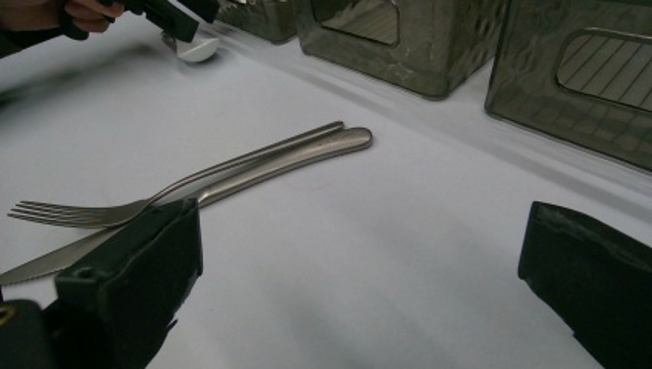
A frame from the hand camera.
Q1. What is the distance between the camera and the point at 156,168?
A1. Approximately 23 cm.

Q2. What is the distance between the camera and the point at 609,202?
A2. Approximately 15 cm.

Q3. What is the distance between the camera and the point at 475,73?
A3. Approximately 24 cm.

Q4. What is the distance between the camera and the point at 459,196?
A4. Approximately 17 cm.

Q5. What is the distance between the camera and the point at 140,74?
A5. Approximately 34 cm.

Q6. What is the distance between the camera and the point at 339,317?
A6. Approximately 14 cm.

